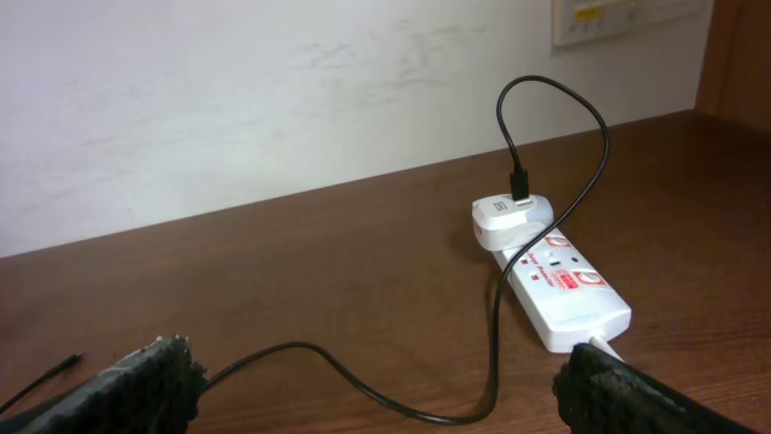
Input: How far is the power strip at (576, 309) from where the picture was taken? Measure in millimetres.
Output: Around 284 millimetres.
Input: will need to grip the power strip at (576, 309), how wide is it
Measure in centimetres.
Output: Something like 9.5 centimetres.
